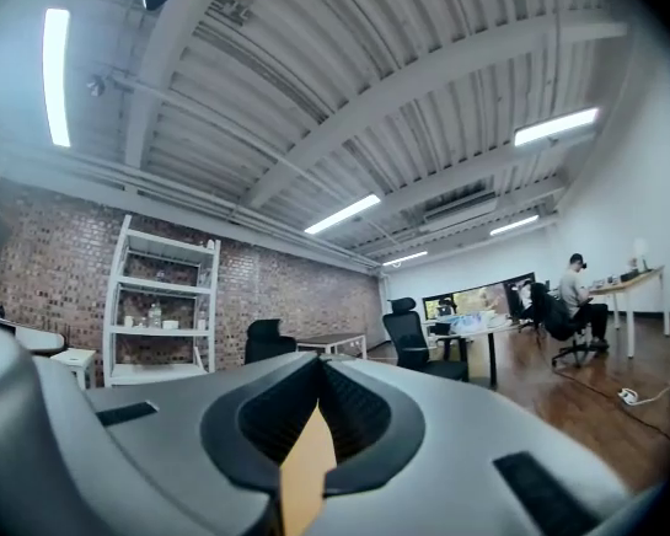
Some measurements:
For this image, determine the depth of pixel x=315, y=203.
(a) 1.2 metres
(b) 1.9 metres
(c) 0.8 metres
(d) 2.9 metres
d
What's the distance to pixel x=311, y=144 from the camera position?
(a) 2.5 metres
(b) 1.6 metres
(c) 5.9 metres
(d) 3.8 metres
b
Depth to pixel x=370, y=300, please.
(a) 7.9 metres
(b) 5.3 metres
b
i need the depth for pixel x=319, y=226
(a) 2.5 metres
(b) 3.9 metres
a
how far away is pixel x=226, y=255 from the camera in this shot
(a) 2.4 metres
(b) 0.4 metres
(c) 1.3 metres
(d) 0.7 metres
a
